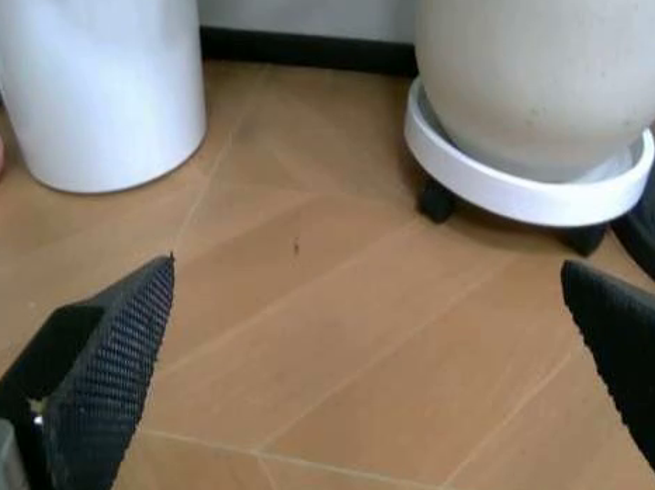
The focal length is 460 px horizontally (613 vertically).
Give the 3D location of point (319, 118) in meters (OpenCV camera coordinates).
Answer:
(-0.018, -0.203, 0.972)

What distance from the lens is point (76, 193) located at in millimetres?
778

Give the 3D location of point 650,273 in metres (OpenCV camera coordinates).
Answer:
(0.481, 0.032, 0.675)

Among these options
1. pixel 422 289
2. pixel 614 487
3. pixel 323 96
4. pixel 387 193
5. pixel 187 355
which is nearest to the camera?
pixel 614 487

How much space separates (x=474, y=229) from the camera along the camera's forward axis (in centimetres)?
74.5

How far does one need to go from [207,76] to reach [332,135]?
371 mm

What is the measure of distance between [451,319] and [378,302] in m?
0.101

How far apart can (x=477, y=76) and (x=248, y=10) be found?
27.51 inches

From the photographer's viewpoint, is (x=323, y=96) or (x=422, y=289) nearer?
(x=422, y=289)

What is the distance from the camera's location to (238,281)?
65.4 centimetres

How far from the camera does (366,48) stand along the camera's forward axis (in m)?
1.109

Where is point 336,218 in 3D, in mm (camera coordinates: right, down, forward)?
(14, -33, 753)

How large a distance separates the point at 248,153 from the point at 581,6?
0.573 meters

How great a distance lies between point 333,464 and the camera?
1.577ft

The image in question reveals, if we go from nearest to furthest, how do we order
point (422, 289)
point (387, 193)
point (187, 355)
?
point (187, 355)
point (422, 289)
point (387, 193)

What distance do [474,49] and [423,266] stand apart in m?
0.237

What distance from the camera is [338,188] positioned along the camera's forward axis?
0.809 metres

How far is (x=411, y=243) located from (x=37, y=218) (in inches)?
24.11

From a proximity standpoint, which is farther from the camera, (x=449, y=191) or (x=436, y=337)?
(x=449, y=191)

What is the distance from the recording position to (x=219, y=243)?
0.704m

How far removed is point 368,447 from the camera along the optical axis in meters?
0.495

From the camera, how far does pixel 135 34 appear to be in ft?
2.266

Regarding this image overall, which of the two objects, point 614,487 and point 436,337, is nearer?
point 614,487
